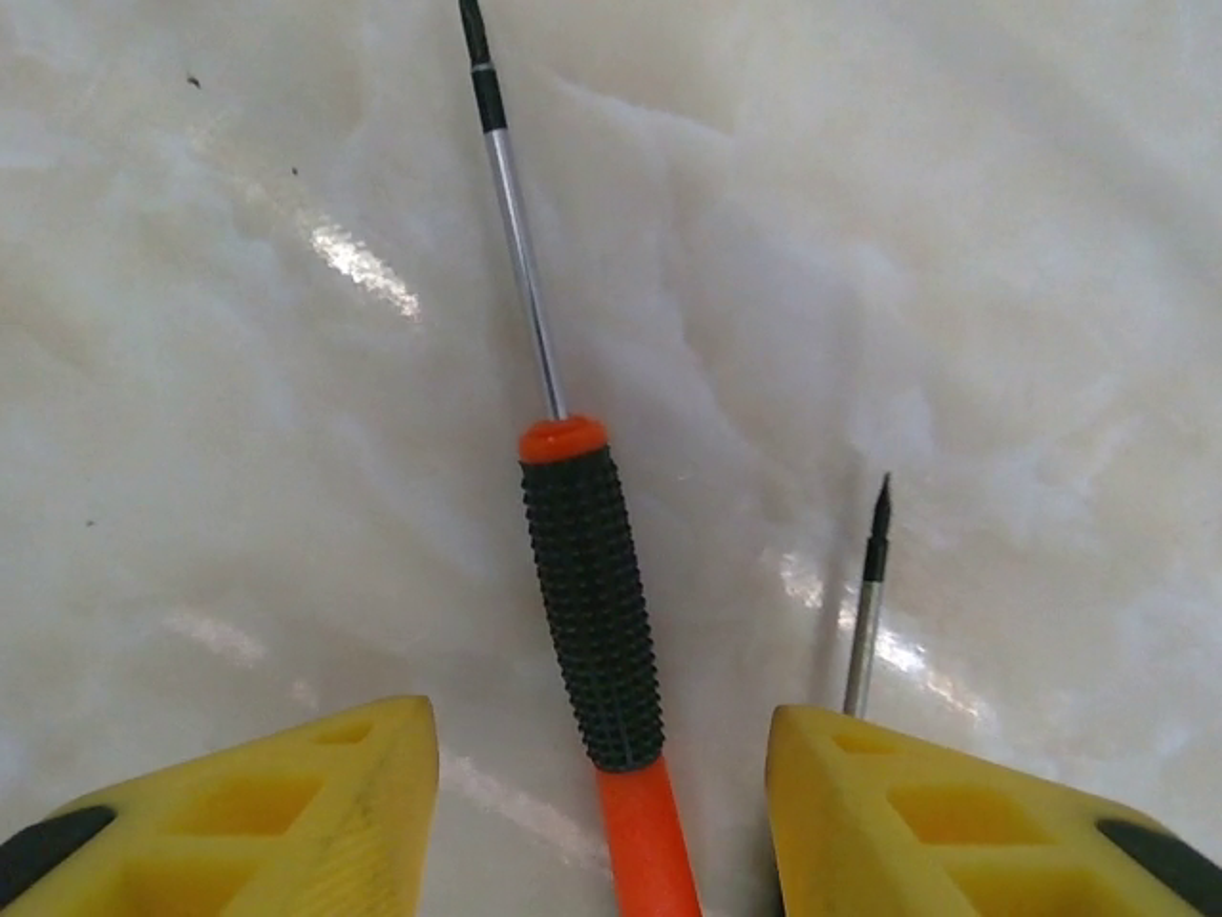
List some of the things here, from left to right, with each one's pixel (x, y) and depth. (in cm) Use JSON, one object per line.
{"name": "screwdriver", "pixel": [577, 512], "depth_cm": 9.5}
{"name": "screwdriver", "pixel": [863, 642], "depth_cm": 11.2}

